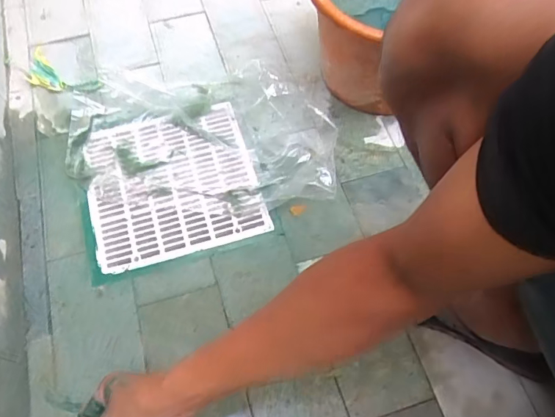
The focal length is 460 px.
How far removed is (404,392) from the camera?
0.521m

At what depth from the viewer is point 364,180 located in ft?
2.138

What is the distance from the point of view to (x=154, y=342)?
0.544m

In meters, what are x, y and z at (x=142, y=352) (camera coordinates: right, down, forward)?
(-0.159, 0.171, 0.539)

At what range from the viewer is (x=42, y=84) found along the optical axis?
715 millimetres

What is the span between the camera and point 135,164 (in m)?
0.656

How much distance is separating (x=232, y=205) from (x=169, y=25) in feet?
1.252

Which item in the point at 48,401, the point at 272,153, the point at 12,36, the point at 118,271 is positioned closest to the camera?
the point at 48,401

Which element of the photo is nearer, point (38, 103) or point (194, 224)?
point (194, 224)

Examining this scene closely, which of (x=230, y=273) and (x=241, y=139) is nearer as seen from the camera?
(x=230, y=273)

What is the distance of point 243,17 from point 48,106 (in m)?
0.353

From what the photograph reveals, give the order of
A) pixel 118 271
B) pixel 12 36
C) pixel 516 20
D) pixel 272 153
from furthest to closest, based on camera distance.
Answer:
1. pixel 12 36
2. pixel 272 153
3. pixel 118 271
4. pixel 516 20

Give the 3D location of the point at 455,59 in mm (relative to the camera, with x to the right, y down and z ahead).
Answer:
(101, -84, 259)

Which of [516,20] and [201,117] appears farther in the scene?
[201,117]

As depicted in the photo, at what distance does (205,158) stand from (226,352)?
337mm

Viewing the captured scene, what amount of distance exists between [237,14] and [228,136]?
26.9 cm

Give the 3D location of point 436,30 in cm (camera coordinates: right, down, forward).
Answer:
(8.9, -10.0, 25.5)

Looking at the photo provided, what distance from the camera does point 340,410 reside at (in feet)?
1.676

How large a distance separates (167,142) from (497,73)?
20.05 inches

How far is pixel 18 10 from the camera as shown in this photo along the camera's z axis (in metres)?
0.801

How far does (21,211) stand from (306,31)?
0.534 m

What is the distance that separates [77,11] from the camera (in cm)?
80.3

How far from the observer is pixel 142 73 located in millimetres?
743
